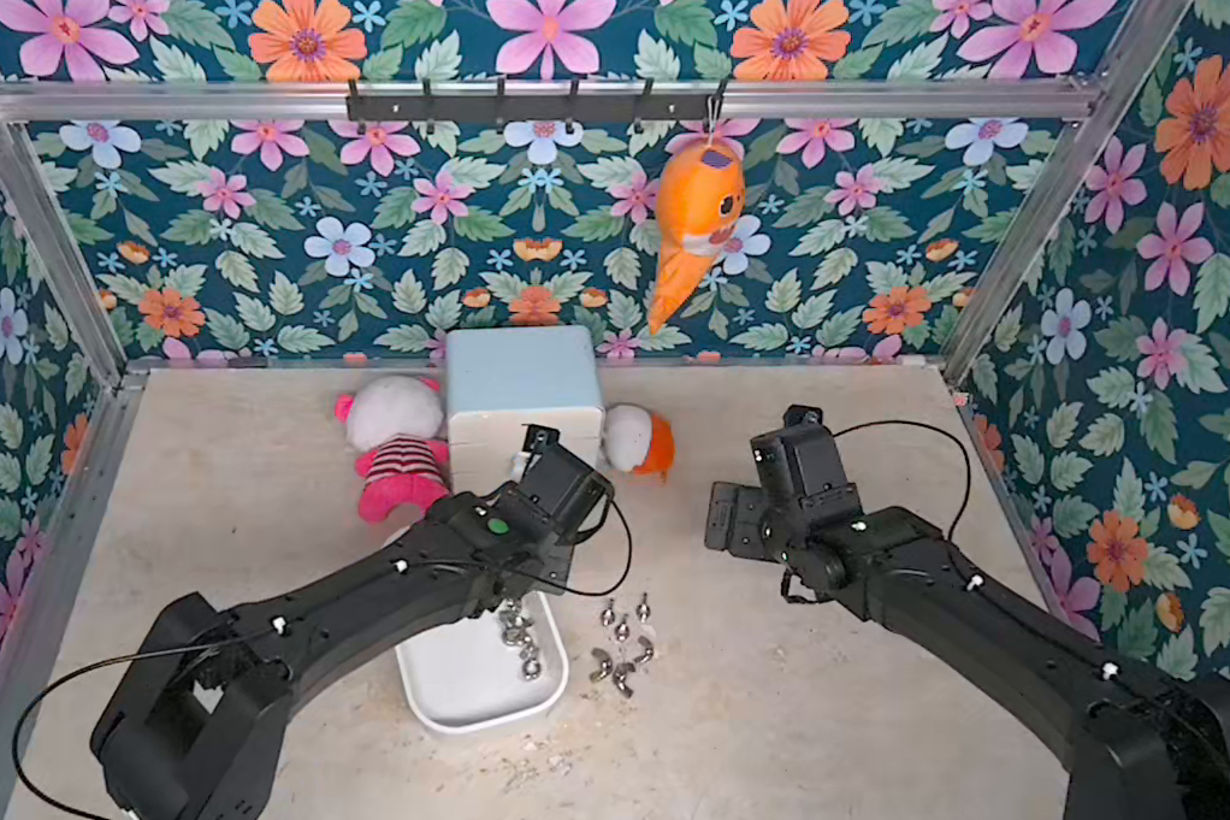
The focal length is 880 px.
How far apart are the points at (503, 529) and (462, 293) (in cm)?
60.6
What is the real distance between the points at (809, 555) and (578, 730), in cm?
35.4
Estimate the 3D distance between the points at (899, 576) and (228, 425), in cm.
85.3
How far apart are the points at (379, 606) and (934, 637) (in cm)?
36.1
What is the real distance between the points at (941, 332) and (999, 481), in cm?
22.0
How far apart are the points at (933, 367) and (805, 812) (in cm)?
67.3
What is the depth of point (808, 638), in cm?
97.0
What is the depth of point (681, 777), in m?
0.88
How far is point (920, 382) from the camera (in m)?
1.22
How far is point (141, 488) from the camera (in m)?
1.10
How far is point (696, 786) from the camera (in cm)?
87.0
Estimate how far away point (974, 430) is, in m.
1.21
